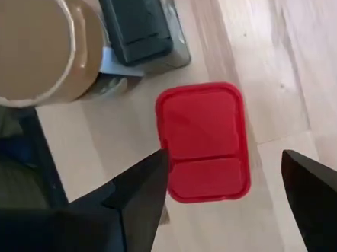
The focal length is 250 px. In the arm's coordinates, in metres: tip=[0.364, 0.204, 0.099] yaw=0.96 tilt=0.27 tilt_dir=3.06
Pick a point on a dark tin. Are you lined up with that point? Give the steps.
Dark tin: at (140, 16)
Going straight down, the gripper lands at: (228, 145)
Gap right in the image ≈ -0.046 m
Gap up in the image ≈ 0.066 m
Image right, in the arm's axes = (cos(yaw), sin(yaw)) = (cos(0.96), sin(0.96)) = (0.574, 0.819)
Image up, in the arm's axes = (-sin(yaw), cos(yaw)) = (-0.819, 0.574)
Move = gap right × image right + gap up × image up = -0.046 × (0.574, 0.819) + 0.066 × (-0.819, 0.574) = (-0.080, 0.000) m
Goal = tip + move = (0.364, 0.204) + (-0.080, 0.000) = (0.284, 0.204) m
Distance to move = √((-0.080)² + 0.000²) = 0.080 m
Lined up (within 0.02 m)? 0.080 ≥ 0.02, so no
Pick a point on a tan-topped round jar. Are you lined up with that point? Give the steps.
Tan-topped round jar: at (18, 40)
Going straight down, the gripper lands at: (228, 145)
Gap right in the image ≈ -0.088 m
Gap up in the image ≈ 0.051 m
Image right, in the arm's axes = (cos(yaw), sin(yaw)) = (cos(0.96), sin(0.96)) = (0.574, 0.819)
Image up, in the arm's axes = (-sin(yaw), cos(yaw)) = (-0.819, 0.574)
Move = gap right × image right + gap up × image up = -0.088 × (0.574, 0.819) + 0.051 × (-0.819, 0.574) = (-0.092, -0.043) m
Goal = tip + move = (0.364, 0.204) + (-0.092, -0.043) = (0.272, 0.161) m
Distance to move = √((-0.092)² + (-0.043)²) = 0.102 m
Lined up (within 0.02 m)? 0.102 ≥ 0.02, so no
